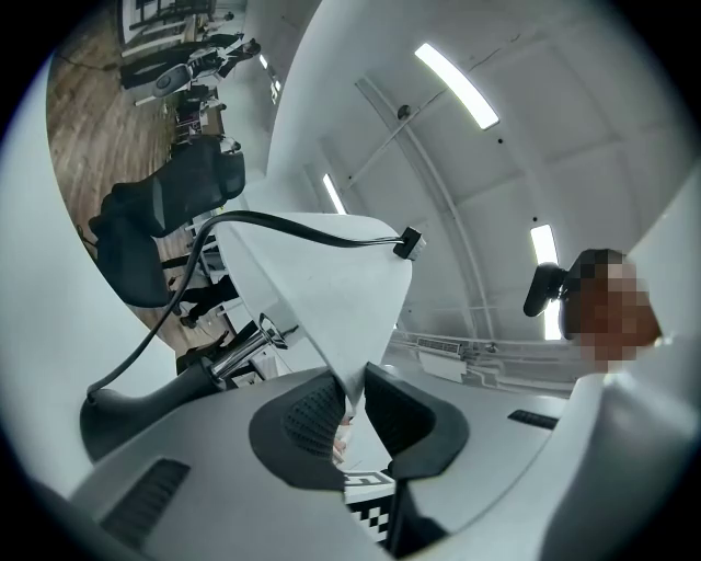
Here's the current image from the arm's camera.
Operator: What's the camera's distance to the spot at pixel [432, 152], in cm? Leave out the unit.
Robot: 199.9
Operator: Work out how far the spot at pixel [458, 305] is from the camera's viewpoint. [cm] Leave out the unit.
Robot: 263.3
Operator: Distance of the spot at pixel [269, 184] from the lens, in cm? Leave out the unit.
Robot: 372.5
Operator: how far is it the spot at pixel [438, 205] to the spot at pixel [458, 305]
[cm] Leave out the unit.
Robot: 173.0
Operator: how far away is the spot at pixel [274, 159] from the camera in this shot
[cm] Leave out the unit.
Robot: 324.1
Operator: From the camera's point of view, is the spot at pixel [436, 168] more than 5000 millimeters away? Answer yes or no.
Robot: No
